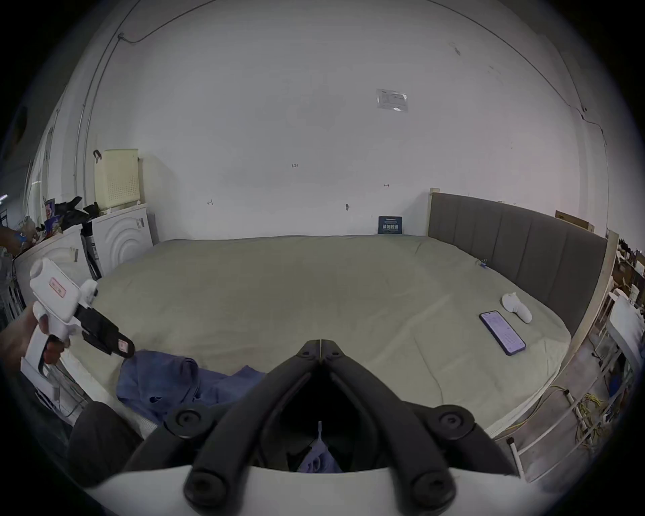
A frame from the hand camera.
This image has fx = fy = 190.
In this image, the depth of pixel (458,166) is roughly one hundred ten centimetres.
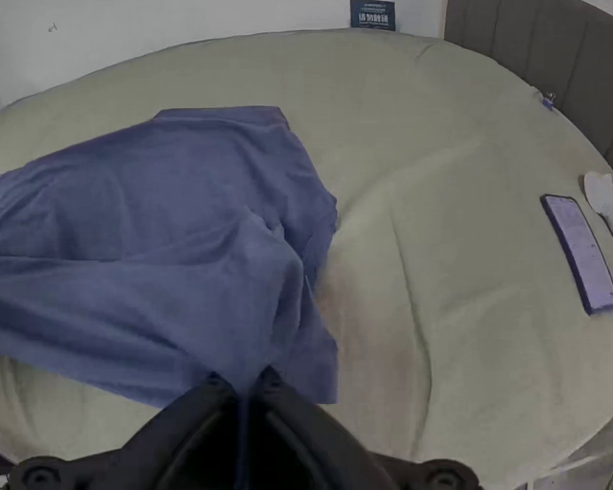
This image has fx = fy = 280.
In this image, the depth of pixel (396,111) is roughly thirty-eight centimetres.
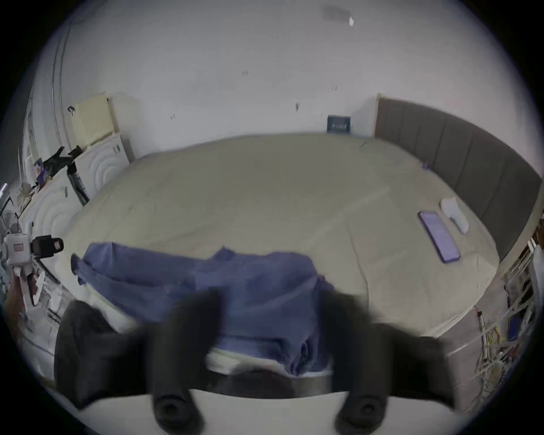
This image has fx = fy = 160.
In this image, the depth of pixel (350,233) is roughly thirty-one centimetres.
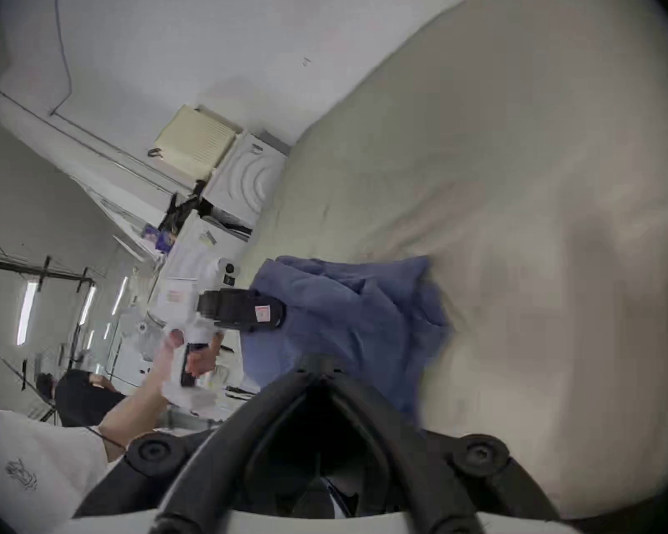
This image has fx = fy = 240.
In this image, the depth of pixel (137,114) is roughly one hundred thirty-five centimetres.
